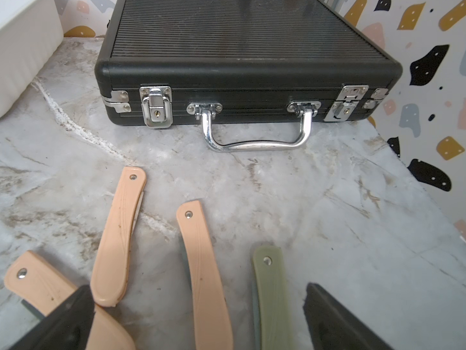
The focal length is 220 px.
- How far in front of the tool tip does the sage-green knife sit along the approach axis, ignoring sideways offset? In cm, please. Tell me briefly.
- Around 2.4 cm forward.
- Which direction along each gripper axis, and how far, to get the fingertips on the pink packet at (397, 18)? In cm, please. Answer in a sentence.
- I don't see a pink packet.
